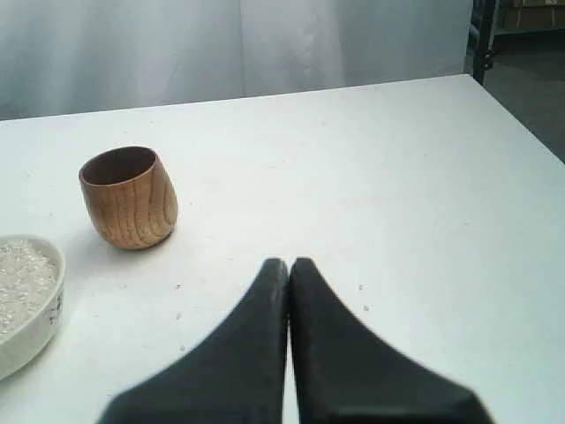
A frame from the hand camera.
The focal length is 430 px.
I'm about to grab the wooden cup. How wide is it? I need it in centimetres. The width across the wooden cup works out to 7.3 centimetres.
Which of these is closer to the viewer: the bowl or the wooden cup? Depth-wise, of the bowl and the wooden cup, the nearer is the bowl.
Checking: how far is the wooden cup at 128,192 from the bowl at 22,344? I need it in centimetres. Measured point to point, the wooden cup at 128,192 and the bowl at 22,344 are 13.1 centimetres apart.
